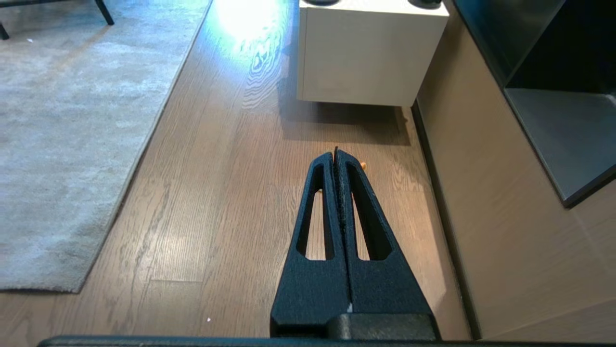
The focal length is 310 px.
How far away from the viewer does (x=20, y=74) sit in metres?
1.156

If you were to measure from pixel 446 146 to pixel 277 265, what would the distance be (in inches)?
22.71

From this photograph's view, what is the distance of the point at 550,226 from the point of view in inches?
20.53

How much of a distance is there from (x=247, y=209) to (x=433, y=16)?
71.3 centimetres

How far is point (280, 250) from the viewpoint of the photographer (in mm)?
807

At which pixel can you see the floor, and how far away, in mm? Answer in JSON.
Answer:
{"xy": [231, 193], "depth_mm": 906}

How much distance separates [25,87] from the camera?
1.114 m

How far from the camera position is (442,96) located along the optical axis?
91.9cm

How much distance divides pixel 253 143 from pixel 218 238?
0.346 metres

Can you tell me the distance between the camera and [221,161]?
3.194 feet

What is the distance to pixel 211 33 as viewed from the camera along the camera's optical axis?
1408mm

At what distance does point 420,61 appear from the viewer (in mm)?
886

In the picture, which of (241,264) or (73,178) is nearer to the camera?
(241,264)

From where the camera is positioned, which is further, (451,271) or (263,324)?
(451,271)

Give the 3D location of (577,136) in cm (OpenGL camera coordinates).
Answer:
(51.3, 6.9, -57.6)

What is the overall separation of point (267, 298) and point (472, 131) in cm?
64.5

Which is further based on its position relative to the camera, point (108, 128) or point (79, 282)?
point (108, 128)

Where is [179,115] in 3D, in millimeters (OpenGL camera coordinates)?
(-445, 199, -1082)
